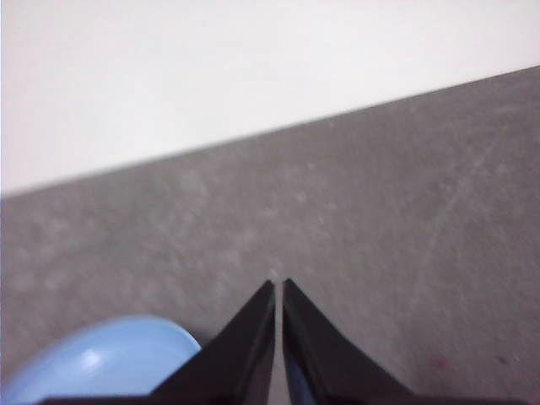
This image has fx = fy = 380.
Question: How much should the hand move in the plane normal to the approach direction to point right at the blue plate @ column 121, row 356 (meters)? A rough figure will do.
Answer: Shift 0.13 m left and 0.17 m down.

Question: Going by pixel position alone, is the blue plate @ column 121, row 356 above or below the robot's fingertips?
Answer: The blue plate @ column 121, row 356 appears below the robot's fingertips in the picture.

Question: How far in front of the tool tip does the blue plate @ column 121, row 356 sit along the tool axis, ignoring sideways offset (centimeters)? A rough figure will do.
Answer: 15 cm or so.

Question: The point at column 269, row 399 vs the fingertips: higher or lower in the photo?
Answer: The point at column 269, row 399 is lower in the photo.

